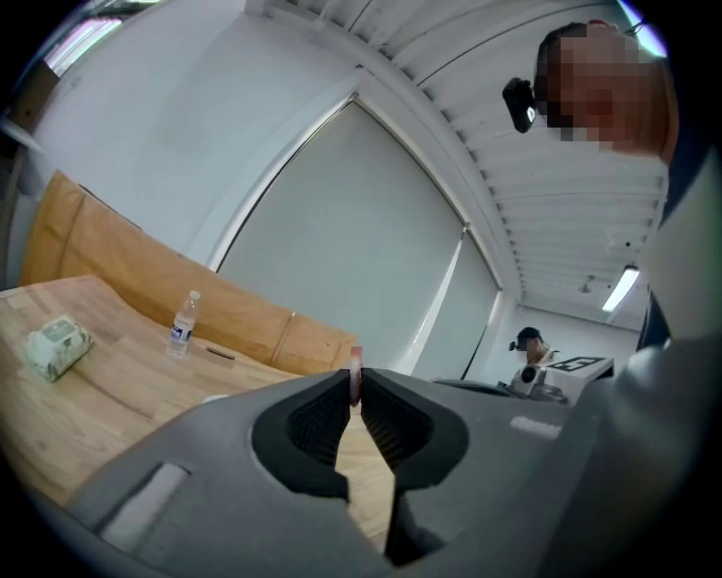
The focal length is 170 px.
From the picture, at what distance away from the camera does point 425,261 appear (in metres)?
1.520

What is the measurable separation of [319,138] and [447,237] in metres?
1.490

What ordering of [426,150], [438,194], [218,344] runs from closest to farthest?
[218,344]
[426,150]
[438,194]

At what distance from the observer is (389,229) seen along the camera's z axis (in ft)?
4.151

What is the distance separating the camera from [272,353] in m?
0.735

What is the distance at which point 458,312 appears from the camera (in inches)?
76.49

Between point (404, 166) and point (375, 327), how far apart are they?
4.580 feet

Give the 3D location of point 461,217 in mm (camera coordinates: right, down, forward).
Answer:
(1186, -820, 1716)

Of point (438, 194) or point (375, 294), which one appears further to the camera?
point (438, 194)

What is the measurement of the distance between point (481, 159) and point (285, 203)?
6.209ft

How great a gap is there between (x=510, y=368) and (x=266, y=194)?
4338mm

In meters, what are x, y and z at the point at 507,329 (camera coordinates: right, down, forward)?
(2.935, 0.817, 2.717)

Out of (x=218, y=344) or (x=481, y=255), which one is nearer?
(x=218, y=344)

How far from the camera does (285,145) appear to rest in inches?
26.31

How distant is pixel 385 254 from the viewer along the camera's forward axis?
4.179 feet

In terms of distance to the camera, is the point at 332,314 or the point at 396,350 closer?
the point at 332,314

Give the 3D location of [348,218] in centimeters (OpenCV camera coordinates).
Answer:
(-7.5, -46.2, 108.1)

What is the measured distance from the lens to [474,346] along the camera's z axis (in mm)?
2399

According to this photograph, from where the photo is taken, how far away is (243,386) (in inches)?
18.38

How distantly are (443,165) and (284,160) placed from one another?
140.6 cm

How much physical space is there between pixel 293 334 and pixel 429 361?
63.79 inches

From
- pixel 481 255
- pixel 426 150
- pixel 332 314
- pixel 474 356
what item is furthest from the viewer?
pixel 474 356

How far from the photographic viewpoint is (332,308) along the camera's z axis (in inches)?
43.89
